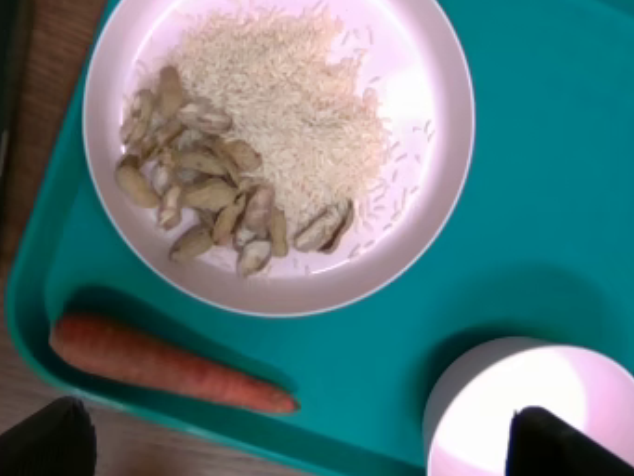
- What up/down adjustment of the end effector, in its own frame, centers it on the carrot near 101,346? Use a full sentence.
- For the arm to point straight at the carrot near 101,346, its up/down shift in the gripper's own frame is 109 millimeters down.
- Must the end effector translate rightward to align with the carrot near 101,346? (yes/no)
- no
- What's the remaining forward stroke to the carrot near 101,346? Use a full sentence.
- The fingertips would come level with the carrot near 101,346 after a forward move of 159 millimeters.
